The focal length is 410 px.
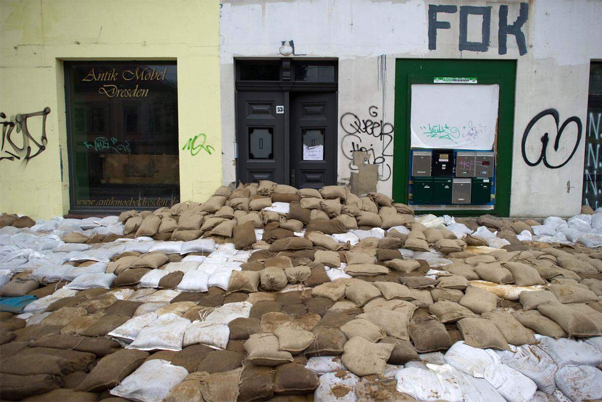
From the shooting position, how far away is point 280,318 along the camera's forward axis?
325 centimetres

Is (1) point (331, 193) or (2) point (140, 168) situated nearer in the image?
(1) point (331, 193)

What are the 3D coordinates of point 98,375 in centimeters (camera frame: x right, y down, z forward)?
(-121, 104, 245)

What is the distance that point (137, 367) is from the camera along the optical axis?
262 cm

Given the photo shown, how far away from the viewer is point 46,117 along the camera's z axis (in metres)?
7.25

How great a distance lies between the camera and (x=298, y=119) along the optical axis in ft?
24.4

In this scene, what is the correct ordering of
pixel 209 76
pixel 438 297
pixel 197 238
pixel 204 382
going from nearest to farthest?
pixel 204 382
pixel 438 297
pixel 197 238
pixel 209 76

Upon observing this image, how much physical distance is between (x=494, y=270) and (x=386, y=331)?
1676 mm

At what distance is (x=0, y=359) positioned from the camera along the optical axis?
2627 mm

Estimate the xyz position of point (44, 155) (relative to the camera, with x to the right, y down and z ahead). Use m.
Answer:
(-4.57, -0.81, 7.28)

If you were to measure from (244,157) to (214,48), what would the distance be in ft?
6.30

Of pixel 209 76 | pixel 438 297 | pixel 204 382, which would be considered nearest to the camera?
pixel 204 382

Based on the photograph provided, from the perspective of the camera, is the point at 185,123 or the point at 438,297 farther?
the point at 185,123

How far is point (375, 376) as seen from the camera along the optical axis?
2.58 m

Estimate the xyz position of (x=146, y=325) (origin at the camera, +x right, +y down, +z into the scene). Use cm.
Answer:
(-117, 94, 310)

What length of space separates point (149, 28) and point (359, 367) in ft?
22.1

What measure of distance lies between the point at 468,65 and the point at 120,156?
643 cm

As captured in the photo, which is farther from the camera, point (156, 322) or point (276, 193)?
point (276, 193)

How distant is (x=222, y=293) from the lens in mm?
3859

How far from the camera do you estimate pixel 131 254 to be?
4.68 metres

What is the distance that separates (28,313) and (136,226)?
92.5 inches

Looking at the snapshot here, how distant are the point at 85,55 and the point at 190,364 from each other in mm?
6541

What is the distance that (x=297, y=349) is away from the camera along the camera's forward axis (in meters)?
2.72
